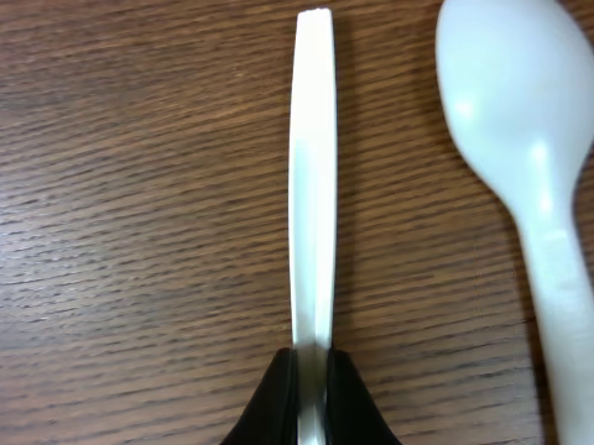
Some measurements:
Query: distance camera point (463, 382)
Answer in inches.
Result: Approximately 3.8 in.
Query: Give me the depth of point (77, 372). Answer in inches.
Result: Approximately 4.1 in.
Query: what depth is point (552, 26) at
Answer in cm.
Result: Approximately 8.5 cm.
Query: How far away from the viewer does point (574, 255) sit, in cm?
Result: Approximately 9.0 cm.
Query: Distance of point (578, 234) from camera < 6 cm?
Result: No.
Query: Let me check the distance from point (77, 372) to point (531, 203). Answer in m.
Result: Approximately 0.119 m.
